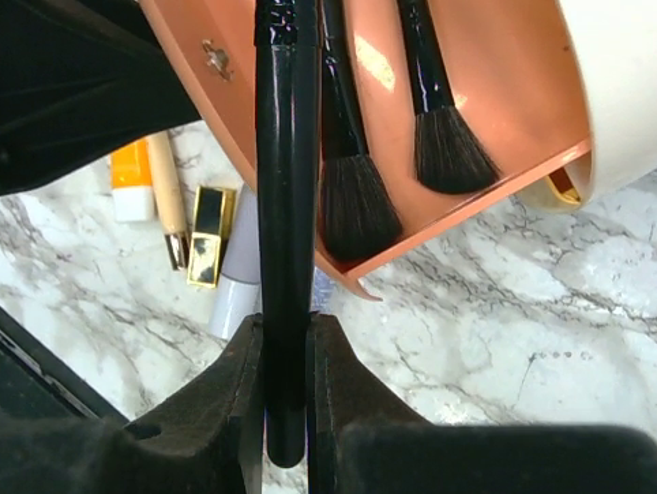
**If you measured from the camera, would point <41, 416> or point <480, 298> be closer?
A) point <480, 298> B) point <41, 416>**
A

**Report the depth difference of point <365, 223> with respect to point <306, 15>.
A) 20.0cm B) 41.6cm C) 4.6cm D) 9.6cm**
D

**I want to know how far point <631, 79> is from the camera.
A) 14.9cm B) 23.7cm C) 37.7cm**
A

